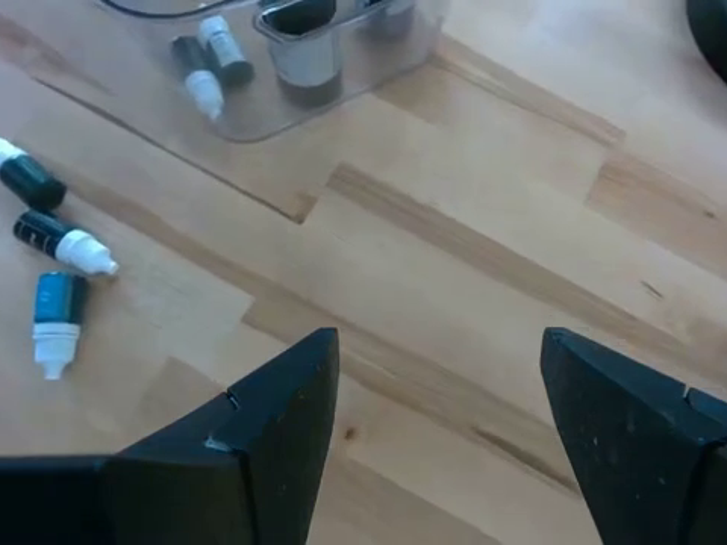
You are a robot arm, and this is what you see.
If we only count the gripper's forward direction, how far is the white cap located at (x=55, y=335) from the fingertips? Measure in mm. -> 99mm
From the wrist camera view, is the white cap located at (x=55, y=335) on the gripper's left side? Answer yes or no. -> yes
